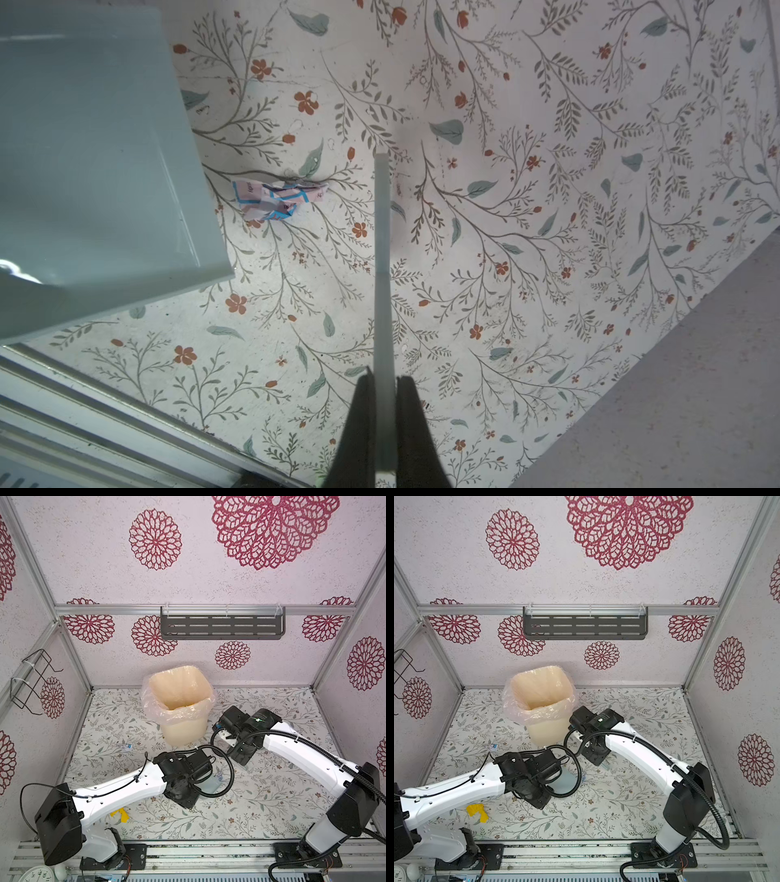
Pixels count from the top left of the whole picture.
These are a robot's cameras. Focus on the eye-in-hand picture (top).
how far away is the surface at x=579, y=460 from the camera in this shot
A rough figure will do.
43 cm

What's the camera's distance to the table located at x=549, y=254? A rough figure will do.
31 cm

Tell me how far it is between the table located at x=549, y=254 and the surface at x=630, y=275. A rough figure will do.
14 cm

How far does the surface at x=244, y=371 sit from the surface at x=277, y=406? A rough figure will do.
5 cm

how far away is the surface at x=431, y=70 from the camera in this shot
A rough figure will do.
23 cm

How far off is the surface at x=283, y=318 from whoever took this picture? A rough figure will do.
25 cm

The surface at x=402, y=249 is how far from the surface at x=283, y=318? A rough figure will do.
13 cm

